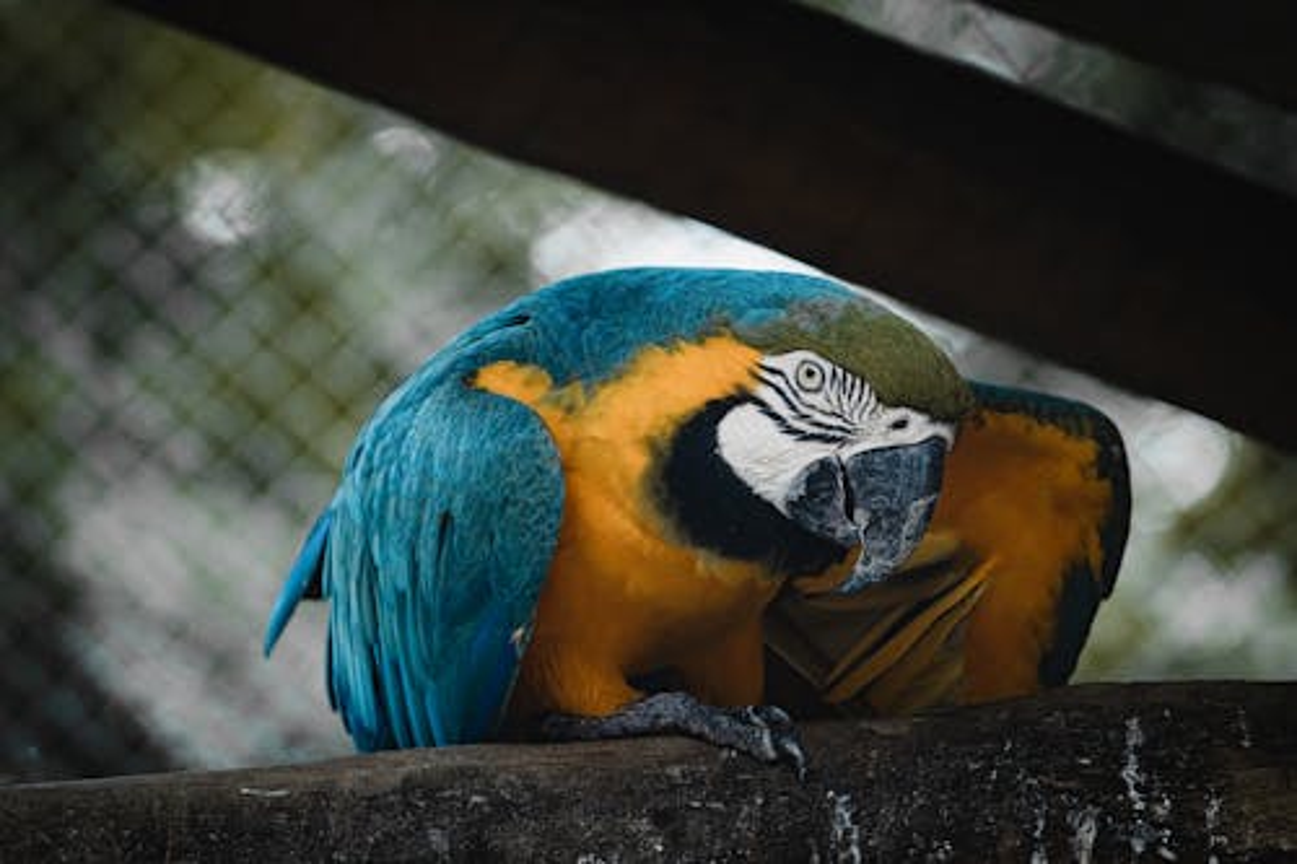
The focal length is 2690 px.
- Checking: how far is the spot at pixel column 725, row 520 from my camera right now? (in cm) Roughly is fine. Leave out the unit.
= 113
- What's the depth of the spot at pixel column 660, row 310 in this frame? (in cm) Roughly is fine. Leave out the unit.
= 116
- What distance separates the blue and gold macaw seen at column 701, row 520 from the camera? (in cm) Roughly is fine. Leave out the unit.
= 113
- How far is the spot at pixel column 387, row 673 from me, looking through this camera? (in cm) Roughly is fine. Leave out the unit.
= 119
- How far away does the spot at pixel column 610, row 380 sit from the point where this was shot? (in cm) Roughly is fine. Leave out the unit.
= 114
